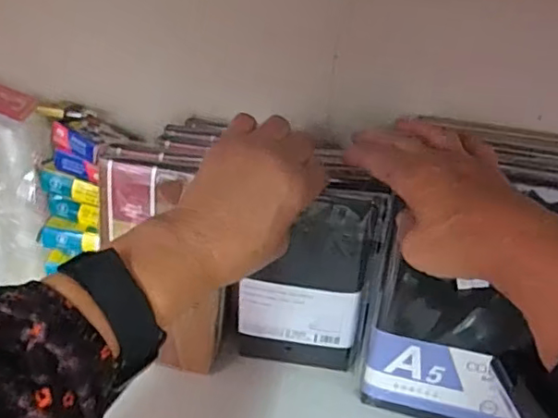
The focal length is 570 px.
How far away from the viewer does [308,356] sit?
0.508m

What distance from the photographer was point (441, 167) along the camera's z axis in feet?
1.144

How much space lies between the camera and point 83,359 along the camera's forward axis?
0.257m

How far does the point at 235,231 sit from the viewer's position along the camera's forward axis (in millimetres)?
330

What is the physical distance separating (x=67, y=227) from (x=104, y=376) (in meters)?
0.281

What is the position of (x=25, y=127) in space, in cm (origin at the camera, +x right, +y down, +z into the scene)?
(-22.4, -7.2, 50.7)

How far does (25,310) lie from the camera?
25.5cm

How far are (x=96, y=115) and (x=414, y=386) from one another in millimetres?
360

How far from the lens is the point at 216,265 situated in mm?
324

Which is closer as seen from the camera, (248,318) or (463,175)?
(463,175)

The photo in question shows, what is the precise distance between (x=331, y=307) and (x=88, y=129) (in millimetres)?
264

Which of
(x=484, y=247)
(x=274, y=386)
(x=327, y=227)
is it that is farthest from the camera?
(x=274, y=386)

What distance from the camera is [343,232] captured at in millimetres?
450

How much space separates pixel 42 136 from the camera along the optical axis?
1.699 feet

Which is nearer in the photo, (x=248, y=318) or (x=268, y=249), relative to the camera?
(x=268, y=249)

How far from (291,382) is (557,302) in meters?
0.281

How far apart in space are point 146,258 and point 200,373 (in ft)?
0.732

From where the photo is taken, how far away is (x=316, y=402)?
0.482 metres

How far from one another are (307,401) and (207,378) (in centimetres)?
8.7

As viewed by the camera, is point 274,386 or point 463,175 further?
point 274,386

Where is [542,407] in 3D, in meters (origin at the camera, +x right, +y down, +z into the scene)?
(0.132, 0.099, 0.287)

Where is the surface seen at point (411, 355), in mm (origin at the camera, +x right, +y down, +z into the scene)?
(105, 115, 453)

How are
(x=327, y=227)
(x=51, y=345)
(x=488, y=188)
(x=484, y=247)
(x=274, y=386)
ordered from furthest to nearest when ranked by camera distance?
(x=274, y=386), (x=327, y=227), (x=488, y=188), (x=484, y=247), (x=51, y=345)
